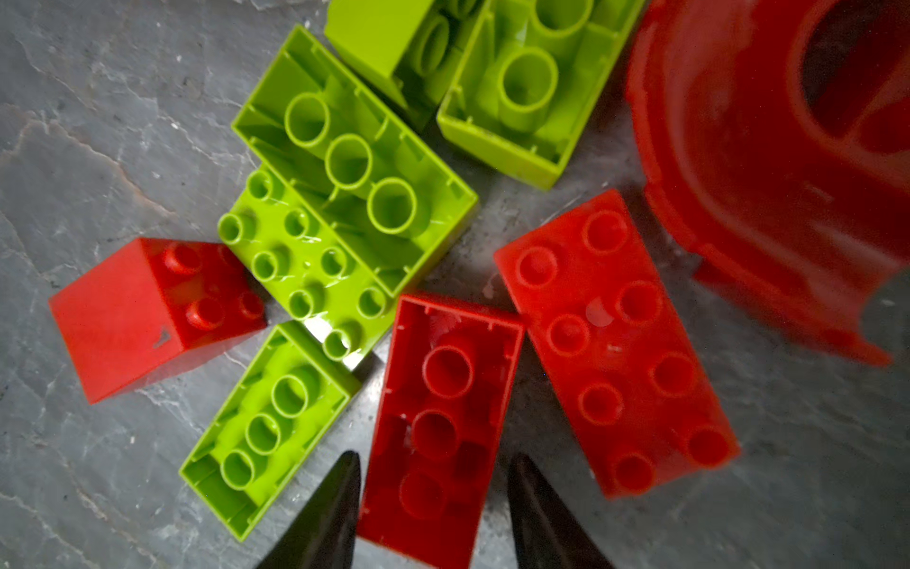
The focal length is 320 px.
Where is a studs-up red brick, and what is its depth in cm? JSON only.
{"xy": [615, 340], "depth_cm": 7.4}
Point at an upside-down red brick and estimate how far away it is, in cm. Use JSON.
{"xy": [443, 384], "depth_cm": 8.0}
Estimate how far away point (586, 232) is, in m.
0.071
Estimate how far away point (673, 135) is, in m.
0.074
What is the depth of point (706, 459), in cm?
6.9
